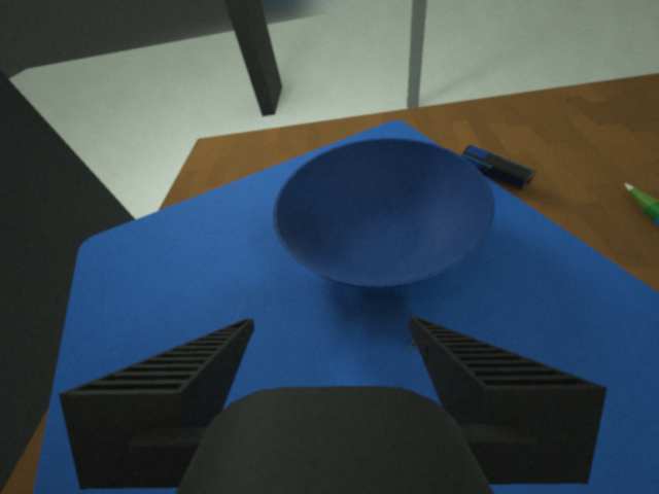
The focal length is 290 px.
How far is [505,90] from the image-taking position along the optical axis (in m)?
1.82

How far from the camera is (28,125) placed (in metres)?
0.44

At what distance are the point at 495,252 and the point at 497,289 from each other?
0.04 metres

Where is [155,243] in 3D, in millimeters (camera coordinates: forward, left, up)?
(323, 190, 4)

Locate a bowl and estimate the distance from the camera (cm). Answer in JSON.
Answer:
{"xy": [383, 212], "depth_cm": 29.6}

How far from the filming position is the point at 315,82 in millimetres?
2324

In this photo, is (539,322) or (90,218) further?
(90,218)

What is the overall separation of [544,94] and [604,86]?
0.07m

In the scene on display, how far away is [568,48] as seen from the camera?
2052 mm

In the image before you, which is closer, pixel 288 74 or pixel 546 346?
pixel 546 346

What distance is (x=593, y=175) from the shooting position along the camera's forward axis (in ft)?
0.97

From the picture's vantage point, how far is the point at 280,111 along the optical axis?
2.08m

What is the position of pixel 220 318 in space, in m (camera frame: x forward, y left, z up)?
(0.249, 0.092, -0.061)

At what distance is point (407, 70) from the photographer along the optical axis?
87.33 inches

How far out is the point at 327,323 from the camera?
0.23 metres

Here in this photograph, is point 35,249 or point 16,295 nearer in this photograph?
point 16,295

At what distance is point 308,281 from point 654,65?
2.69 metres

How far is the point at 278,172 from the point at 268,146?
0.242 feet

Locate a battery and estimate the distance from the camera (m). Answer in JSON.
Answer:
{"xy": [499, 167], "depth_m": 0.294}
